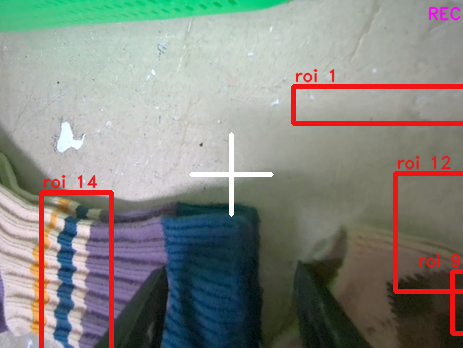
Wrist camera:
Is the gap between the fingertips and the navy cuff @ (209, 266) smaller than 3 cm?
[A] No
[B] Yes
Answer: B
